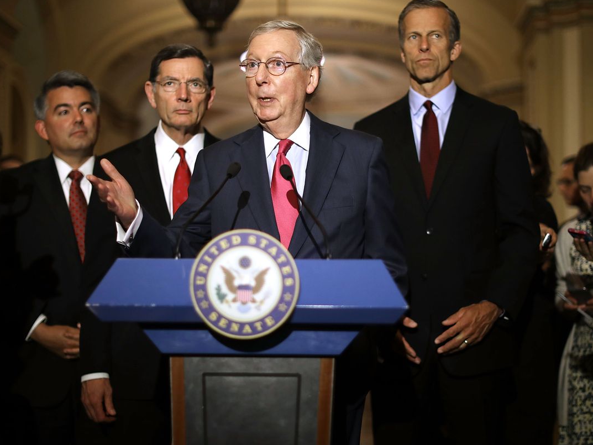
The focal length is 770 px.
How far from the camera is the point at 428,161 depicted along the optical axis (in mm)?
2503

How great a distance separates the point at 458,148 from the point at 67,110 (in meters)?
1.46

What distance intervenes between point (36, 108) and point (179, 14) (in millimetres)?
7998

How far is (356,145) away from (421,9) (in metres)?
0.75

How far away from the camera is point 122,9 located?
10.5m

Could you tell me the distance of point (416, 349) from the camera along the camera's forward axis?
2361 mm

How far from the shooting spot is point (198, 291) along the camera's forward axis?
146cm

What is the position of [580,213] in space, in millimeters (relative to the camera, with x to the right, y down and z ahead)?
(1387, -43, 3750)

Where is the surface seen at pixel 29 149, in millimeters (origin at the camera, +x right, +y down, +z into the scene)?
(-2861, -782, 8374)

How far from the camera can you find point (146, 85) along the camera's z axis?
2797 mm

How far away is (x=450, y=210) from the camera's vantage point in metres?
2.40

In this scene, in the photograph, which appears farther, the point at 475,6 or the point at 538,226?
the point at 475,6

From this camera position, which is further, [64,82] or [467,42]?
[467,42]

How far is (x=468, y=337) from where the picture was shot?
2.31 meters

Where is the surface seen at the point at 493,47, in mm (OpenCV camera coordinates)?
(2611, -2319, 10194)

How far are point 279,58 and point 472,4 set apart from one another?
876 centimetres

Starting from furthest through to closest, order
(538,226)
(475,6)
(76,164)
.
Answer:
(475,6) → (76,164) → (538,226)

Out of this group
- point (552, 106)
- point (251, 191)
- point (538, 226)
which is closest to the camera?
point (251, 191)

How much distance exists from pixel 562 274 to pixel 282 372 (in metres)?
2.27

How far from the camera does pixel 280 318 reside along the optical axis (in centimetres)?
145

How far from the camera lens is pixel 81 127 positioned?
2.89m

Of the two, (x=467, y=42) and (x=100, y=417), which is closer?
(x=100, y=417)

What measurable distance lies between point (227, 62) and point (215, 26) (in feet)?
23.7
